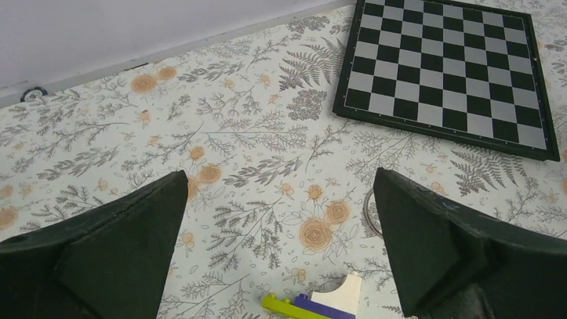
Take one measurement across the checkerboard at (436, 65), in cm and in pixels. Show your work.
True span ≈ 31.3 cm
Endpoints: (347, 46), (544, 89)
Span in pixels = √((544 − 347)² + (89 − 46)²) = 202 px
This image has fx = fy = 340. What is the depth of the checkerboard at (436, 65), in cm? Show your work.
Depth = focal length × true span / span in pixels = 340 × 31.3 / 202 = 52.7 cm
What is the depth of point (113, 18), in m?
0.513
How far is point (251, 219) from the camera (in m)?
0.425
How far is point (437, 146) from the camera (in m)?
0.487
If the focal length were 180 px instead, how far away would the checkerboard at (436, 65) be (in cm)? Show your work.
Depth = focal length × true span / span in pixels = 180 × 31.3 / 202 = 27.9 cm
